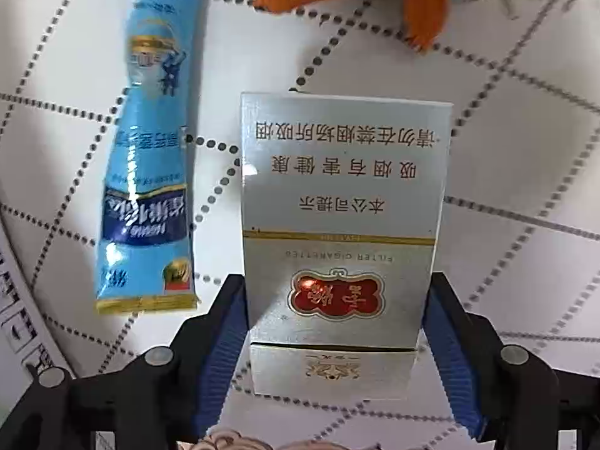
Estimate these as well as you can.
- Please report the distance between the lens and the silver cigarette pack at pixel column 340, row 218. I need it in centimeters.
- 9.8 cm
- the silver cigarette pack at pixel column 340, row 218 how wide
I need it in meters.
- 0.052 m
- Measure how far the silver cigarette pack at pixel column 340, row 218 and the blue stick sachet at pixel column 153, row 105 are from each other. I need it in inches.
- 2.7 in
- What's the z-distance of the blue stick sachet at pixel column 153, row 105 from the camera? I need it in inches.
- 4.3 in
